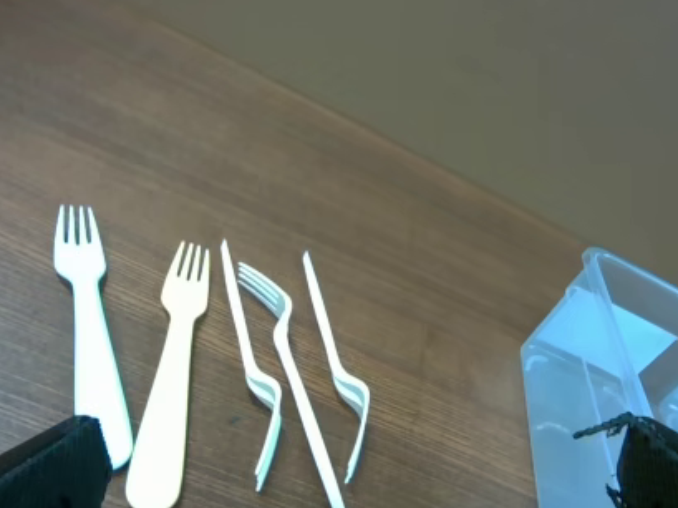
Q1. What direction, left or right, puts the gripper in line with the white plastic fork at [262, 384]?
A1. Left.

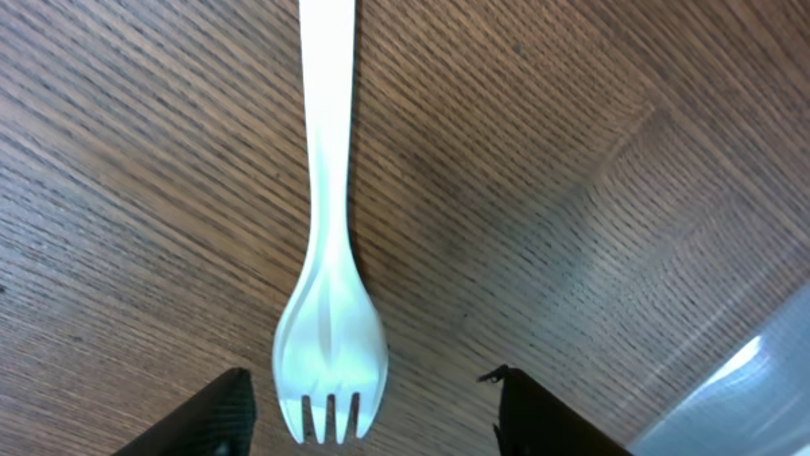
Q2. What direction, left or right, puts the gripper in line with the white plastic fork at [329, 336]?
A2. Left.

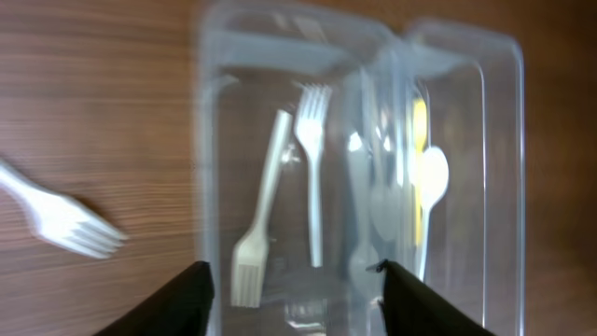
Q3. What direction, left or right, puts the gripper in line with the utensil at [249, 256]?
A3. Left.

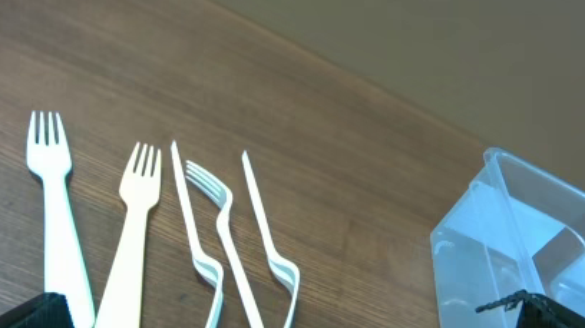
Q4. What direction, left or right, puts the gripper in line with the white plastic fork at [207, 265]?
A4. Left.

